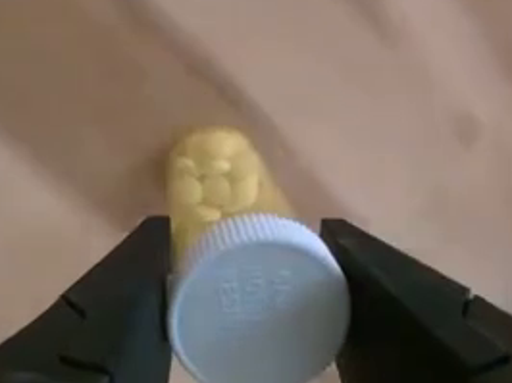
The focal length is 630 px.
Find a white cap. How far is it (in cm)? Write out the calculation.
Position in the image: (258, 308)
Edge pixels: (170, 305), (349, 305)
Apparent size = 349 - 170 = 179 px
Actual size ≈ 2.5 cm
Distance from the camera = focal length · actual size / apparent size = 630 · 2.5 / 179 = 8.8 cm
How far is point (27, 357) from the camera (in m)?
0.061
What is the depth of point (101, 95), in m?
0.137
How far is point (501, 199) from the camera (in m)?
0.175
